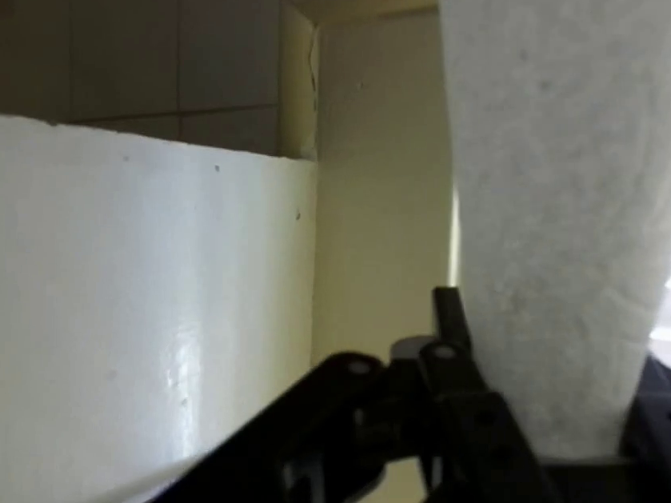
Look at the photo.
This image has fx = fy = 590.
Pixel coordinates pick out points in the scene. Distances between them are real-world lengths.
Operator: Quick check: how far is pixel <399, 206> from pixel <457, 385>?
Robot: About 19.2 cm, straight-line.
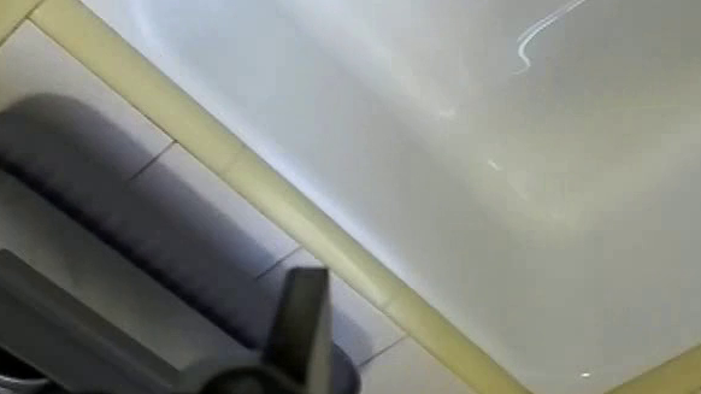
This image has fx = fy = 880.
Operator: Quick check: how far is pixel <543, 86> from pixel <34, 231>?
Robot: About 34.0 cm, straight-line.
